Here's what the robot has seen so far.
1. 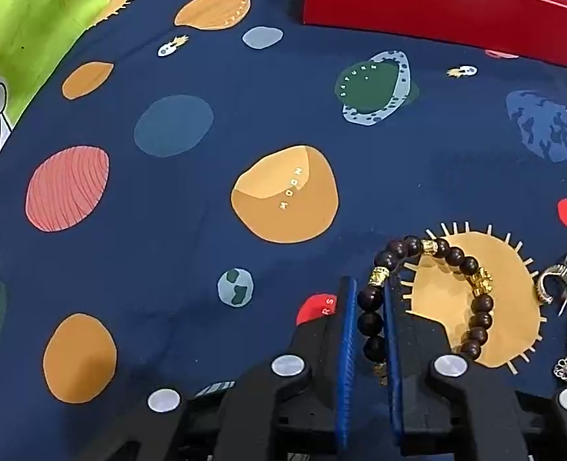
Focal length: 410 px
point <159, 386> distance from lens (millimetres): 136
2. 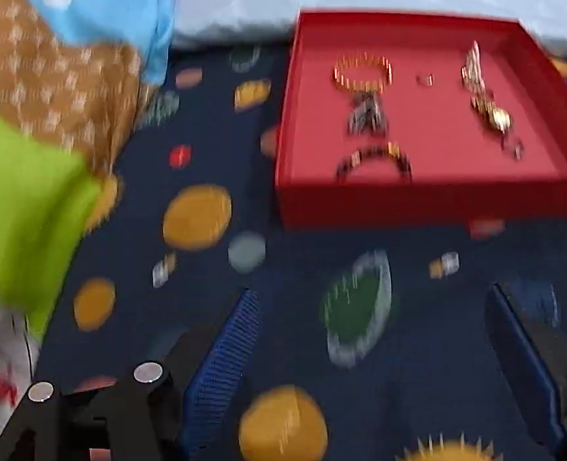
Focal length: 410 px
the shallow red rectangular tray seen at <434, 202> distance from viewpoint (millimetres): 235
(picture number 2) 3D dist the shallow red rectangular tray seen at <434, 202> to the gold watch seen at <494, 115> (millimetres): 132
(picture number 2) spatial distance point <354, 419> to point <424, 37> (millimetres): 368
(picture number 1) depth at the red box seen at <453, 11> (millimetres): 208
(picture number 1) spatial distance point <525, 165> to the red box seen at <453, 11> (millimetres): 109
